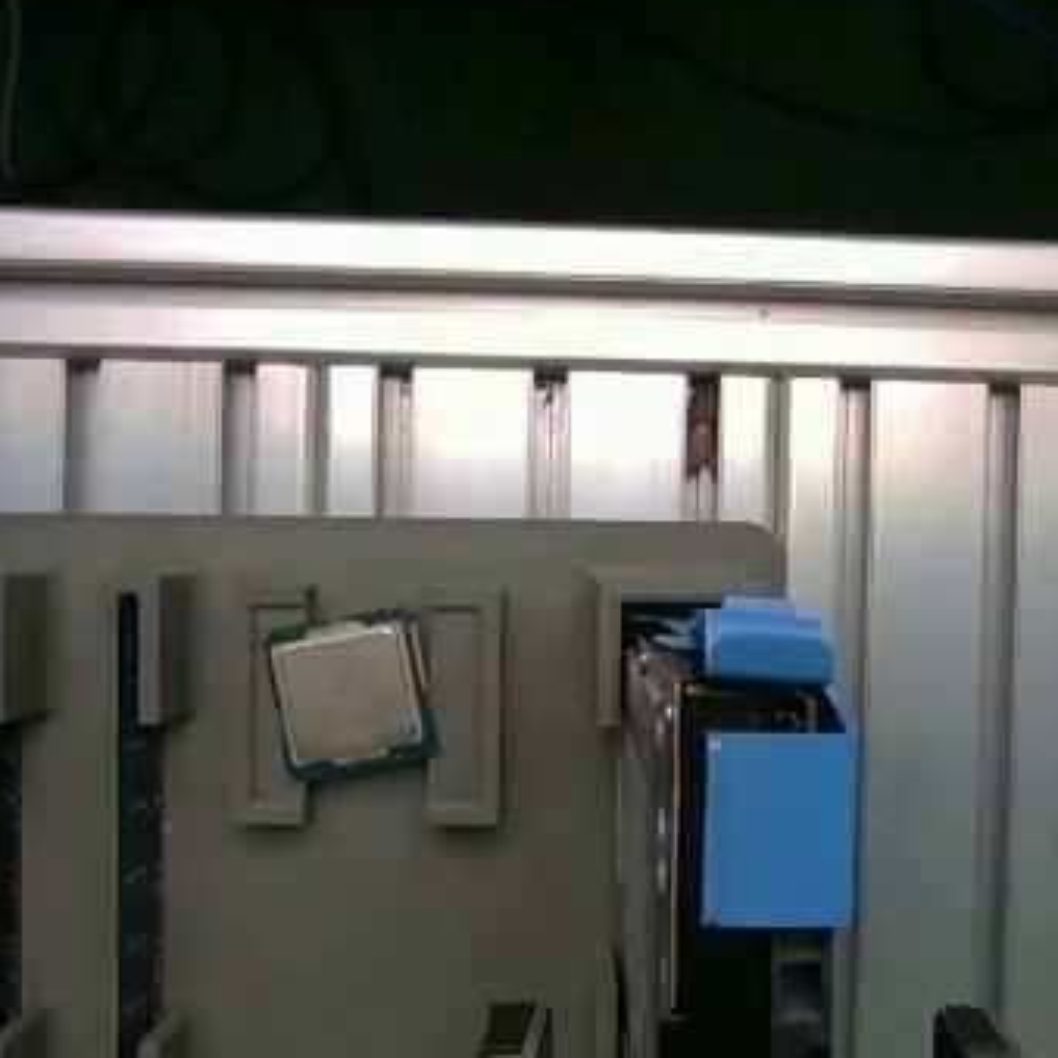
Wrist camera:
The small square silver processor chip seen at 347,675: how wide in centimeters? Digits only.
3.5
